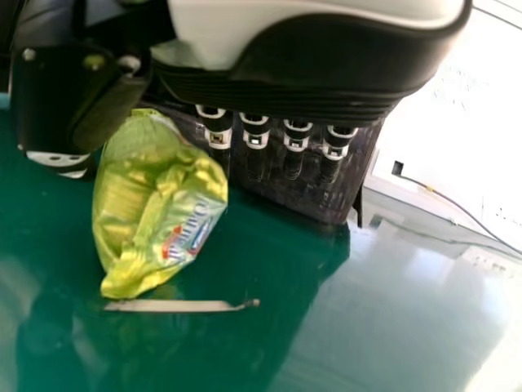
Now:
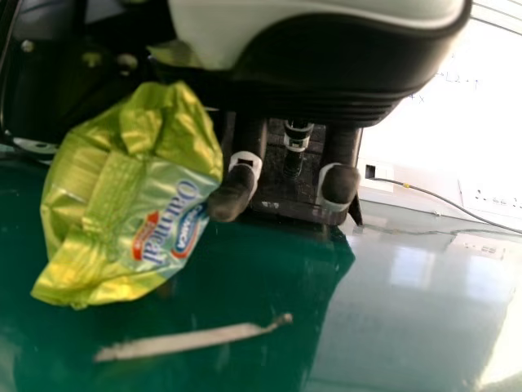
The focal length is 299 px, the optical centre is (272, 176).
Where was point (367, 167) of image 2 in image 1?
[395, 163]
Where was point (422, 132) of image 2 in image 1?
[456, 139]
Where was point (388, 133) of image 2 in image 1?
[423, 133]
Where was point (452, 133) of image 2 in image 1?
[485, 145]
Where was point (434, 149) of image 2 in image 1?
[465, 157]
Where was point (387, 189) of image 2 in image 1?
[411, 188]
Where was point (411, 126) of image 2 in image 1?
[446, 131]
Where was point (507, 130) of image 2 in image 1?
out of view
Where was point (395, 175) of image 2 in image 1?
[421, 177]
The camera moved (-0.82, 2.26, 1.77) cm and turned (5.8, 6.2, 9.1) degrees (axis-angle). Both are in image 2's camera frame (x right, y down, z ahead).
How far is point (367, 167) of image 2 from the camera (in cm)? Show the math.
Match in image 1: (395, 163)
Lens distortion: too large to triangulate
Depth ~ 74.1 cm
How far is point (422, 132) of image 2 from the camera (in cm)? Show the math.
Match in image 1: (456, 139)
Lens distortion: too large to triangulate
Depth ~ 73.6 cm
